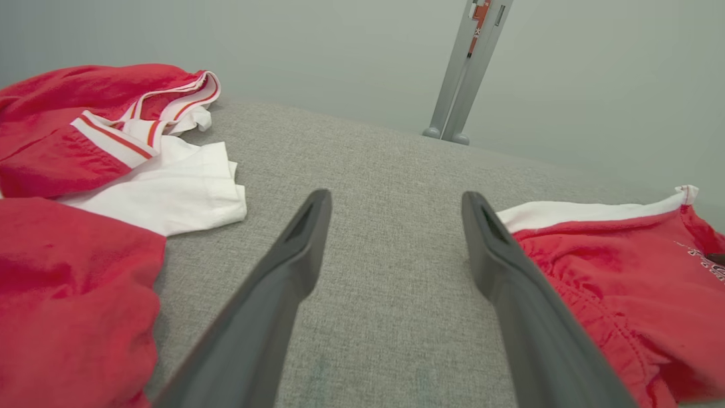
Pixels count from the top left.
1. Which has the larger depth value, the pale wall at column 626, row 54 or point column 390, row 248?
pale wall at column 626, row 54
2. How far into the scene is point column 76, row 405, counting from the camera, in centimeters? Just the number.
11.0
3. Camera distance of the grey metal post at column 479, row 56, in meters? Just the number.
0.601
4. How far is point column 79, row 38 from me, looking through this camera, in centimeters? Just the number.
63.6
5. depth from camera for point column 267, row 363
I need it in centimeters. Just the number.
6.6
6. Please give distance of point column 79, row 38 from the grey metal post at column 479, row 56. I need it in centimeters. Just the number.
78.8
